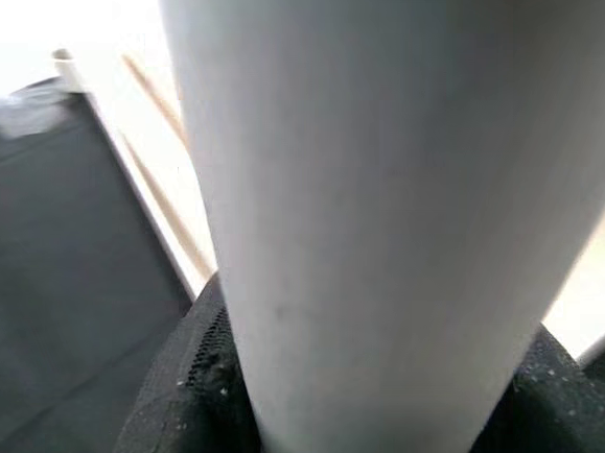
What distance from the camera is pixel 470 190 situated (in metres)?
0.039

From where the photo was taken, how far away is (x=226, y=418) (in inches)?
2.42

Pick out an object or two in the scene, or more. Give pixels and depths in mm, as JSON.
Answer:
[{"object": "leg", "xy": [397, 218], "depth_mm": 41}]

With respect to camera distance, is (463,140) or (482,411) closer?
(463,140)

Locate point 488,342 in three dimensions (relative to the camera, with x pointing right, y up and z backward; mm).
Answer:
(24, -15, -55)

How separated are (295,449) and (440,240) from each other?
0.038 m

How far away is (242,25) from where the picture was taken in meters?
0.036

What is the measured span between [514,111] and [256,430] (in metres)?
0.057

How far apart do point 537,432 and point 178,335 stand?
5.4 cm

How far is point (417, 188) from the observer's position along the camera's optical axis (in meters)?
0.039

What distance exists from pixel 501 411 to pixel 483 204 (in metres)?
0.039

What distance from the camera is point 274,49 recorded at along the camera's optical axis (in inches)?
1.42

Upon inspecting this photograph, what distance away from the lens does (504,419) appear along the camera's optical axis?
0.062 metres

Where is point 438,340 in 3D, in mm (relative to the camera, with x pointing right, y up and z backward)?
(17, -14, -52)

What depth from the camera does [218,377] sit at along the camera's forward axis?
0.200 feet

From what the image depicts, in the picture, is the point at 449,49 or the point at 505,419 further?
the point at 505,419

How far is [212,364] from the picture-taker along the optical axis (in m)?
0.062
